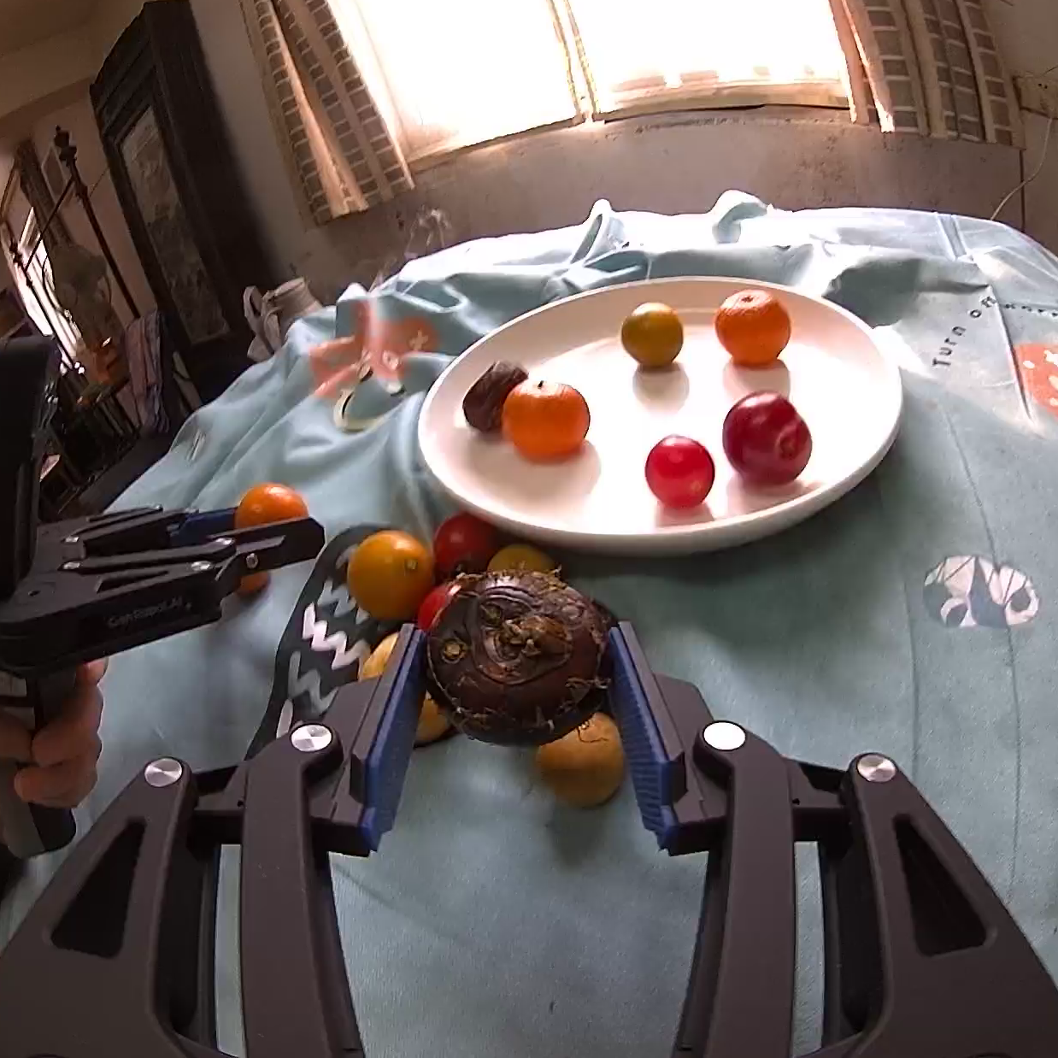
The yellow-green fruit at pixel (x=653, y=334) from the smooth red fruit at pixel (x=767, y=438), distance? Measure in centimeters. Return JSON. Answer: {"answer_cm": 13}
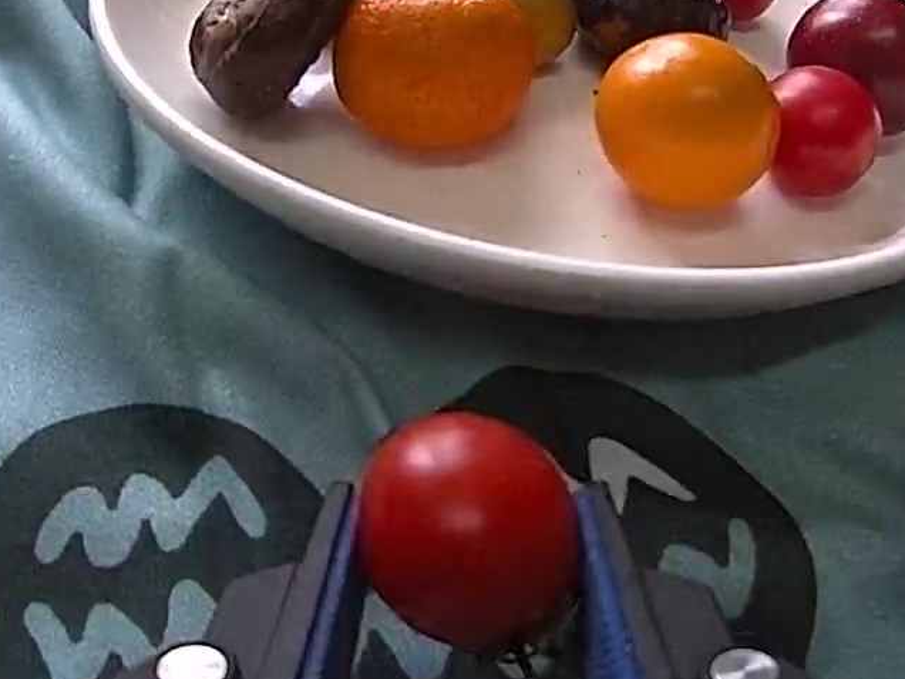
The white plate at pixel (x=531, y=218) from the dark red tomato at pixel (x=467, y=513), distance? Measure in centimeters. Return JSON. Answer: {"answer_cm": 9}
